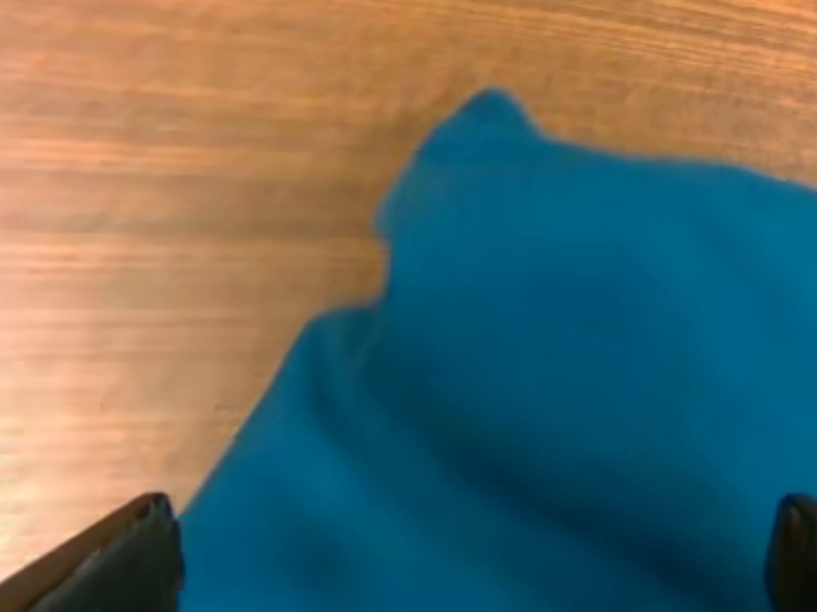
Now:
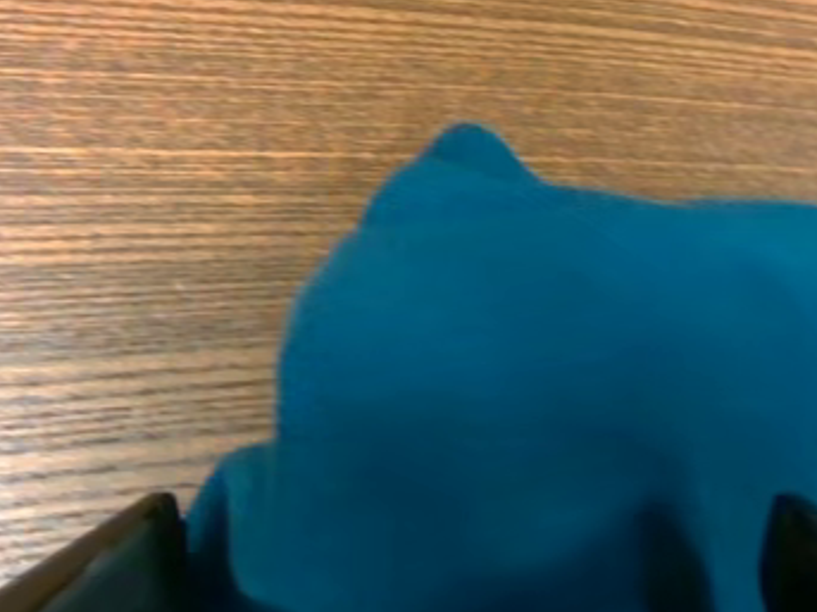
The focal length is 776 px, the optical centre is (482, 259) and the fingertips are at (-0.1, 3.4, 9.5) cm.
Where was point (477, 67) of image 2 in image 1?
[500, 46]
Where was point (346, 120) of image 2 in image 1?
[401, 80]
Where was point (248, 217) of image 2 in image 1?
[328, 150]
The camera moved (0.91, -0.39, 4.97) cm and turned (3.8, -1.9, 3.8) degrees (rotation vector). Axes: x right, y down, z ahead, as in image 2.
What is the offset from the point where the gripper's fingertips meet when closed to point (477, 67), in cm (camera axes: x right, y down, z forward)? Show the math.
In image 1: (500, 46)
Lens distortion: small
Corrected for the turn = (500, 46) rotated by (-3.8, 1.9, -3.8) degrees = (513, 99)
Disparity in x = 513 - 477 = 36 px
Pixels from centre = 513 - 482 = 31 px
Depth = (focal length × move right - pixels from centre × move ahead) / disparity = (776 × 0.91 - 31 × 4.97) / 36 = (706.16 - 154.07) / 36 = 552.09 / 36 = 15.3 cm
Right of the camera = (x - centre x) × depth / focal length = (477 - 482) × 15.3 / 776 = -0.1 cm
Down from the camera = (y - centre y) × depth / focal length = (67 - 259) × 15.3 / 776 = -3.8 cm
Offset = (right, down, depth) - fingertips = (-0.1, -3.8, 15.3) - (-0.1, 3.4, 9.5) = (0.0, -7.2, 5.8) cm
Between the fingers? no
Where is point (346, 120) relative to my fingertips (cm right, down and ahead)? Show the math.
In image 1: (401, 80)
Lens distortion: small
Corrected for the turn = (401, 80) rotated by (-3.8, 1.9, -3.8) degrees = (418, 139)
Disparity in x = 418 - 346 = 72 px
Pixels from centre = 418 - 482 = -64 px
Depth = (focal length × move right - pixels from centre × move ahead) / disparity = (776 × 0.91 - (-64) × 4.97) / 72 = (706.16 - (-318.08)) / 72 = 1024.24 / 72 = 14.2 cm
Right of the camera = (x - centre x) × depth / focal length = (346 - 482) × 14.2 / 776 = -2.5 cm
Down from the camera = (y - centre y) × depth / focal length = (120 - 259) × 14.2 / 776 = -2.5 cm
Offset = (right, down, depth) - fingertips = (-2.5, -2.5, 14.2) - (-0.1, 3.4, 9.5) = (-2.4, -5.9, 4.7) cm
Between the fingers? no
